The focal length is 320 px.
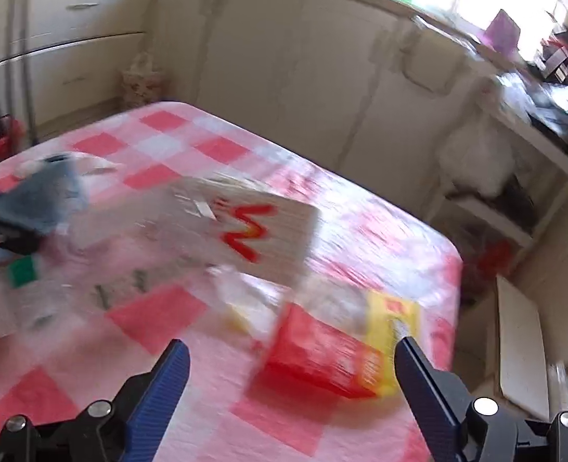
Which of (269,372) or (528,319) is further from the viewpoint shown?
(528,319)

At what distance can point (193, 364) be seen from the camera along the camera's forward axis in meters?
0.176

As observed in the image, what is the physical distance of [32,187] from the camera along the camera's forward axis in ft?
0.512

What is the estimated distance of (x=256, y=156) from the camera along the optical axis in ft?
1.301

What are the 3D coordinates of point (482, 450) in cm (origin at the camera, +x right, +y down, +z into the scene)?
(4.5, 4.9, 4.9)

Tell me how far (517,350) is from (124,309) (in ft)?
2.221

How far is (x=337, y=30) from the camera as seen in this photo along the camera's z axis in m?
0.948

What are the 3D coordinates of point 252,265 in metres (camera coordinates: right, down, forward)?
(-0.023, 0.025, 0.229)

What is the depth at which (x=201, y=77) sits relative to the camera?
4.103 feet

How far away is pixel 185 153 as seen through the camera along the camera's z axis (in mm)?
360

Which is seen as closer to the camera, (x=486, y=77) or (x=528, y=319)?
(x=528, y=319)

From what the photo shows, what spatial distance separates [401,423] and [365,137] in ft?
3.434

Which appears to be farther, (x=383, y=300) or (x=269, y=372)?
(x=383, y=300)

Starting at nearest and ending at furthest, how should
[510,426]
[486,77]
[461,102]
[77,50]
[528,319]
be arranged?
[510,426] → [528,319] → [486,77] → [461,102] → [77,50]

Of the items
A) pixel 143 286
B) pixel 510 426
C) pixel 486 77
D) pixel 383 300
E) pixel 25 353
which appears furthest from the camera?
pixel 486 77

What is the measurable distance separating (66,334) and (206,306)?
10.0 cm

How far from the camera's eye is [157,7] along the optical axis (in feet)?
3.722

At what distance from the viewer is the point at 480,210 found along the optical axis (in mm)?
776

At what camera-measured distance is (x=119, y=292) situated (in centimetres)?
19.8

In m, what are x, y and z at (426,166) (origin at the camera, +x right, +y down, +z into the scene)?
(0.488, -0.232, 1.018)

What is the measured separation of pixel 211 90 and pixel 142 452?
140.1 cm

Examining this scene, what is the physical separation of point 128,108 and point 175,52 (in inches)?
12.80

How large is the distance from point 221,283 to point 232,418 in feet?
0.334
